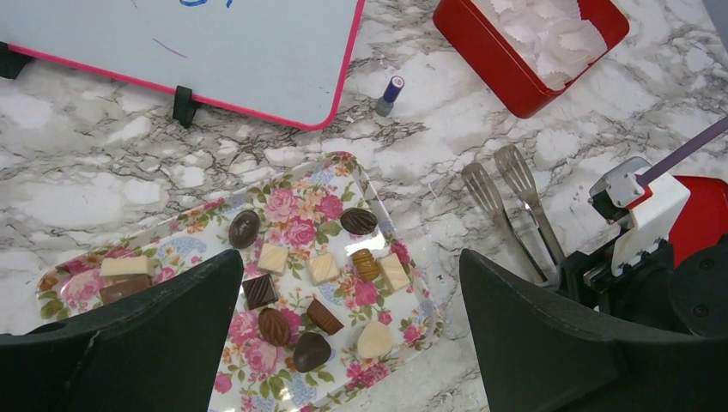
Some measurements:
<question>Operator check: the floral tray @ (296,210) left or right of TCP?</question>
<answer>left</answer>
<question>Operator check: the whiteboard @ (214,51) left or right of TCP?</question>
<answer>left</answer>
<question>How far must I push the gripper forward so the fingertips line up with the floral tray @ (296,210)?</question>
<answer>6.1 inches</answer>
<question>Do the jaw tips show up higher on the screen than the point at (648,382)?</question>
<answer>yes</answer>
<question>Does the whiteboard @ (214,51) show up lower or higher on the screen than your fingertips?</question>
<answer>higher</answer>
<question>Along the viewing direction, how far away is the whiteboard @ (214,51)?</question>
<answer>12.8 inches</answer>
